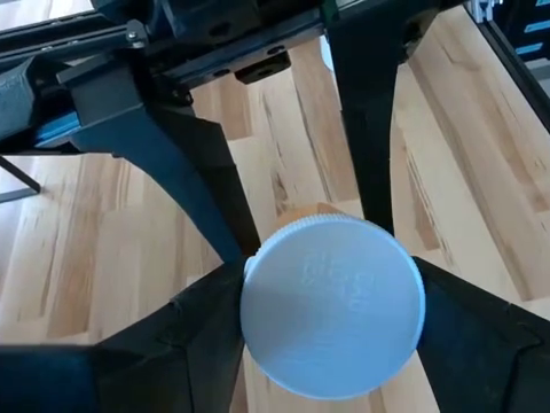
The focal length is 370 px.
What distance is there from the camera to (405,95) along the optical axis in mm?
394

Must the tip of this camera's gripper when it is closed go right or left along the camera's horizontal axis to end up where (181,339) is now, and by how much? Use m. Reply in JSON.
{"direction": "left", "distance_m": 0.033}

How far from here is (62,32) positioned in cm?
53.6

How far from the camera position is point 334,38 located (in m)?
0.114

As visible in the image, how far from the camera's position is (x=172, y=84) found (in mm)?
125

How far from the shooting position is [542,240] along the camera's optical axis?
0.292 m

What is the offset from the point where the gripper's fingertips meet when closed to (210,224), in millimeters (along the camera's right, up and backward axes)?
(-41, 13, -28)

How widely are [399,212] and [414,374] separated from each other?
134mm

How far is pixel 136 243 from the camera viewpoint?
36.3 centimetres

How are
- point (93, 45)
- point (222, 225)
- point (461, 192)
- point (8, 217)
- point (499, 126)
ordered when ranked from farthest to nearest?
point (93, 45), point (8, 217), point (499, 126), point (461, 192), point (222, 225)

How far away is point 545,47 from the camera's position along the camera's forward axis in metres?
0.590

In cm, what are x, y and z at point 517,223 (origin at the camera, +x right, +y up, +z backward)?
(20.8, -1.4, -30.3)

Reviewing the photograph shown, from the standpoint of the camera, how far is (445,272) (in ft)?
0.297

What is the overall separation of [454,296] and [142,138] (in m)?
0.099

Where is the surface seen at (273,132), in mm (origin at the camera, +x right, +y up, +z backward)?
(-1, 79, -401)

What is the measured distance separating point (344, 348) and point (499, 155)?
32.5 cm

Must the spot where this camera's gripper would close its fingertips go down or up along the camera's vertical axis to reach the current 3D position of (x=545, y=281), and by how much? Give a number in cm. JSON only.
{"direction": "down", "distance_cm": 3.9}

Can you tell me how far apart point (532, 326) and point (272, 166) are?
325 mm

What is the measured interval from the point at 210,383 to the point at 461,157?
1.124 feet

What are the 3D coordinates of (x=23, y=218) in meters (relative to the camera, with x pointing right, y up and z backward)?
(-0.263, -0.013, -0.404)

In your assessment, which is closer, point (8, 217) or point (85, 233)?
point (85, 233)

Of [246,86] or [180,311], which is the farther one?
[246,86]

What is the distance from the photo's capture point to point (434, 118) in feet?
1.221

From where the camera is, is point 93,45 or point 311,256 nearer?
point 311,256

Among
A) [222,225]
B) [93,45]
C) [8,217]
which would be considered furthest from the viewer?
[93,45]

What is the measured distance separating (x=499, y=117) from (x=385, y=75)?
1.017 feet

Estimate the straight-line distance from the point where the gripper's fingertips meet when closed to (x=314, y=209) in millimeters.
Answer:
239
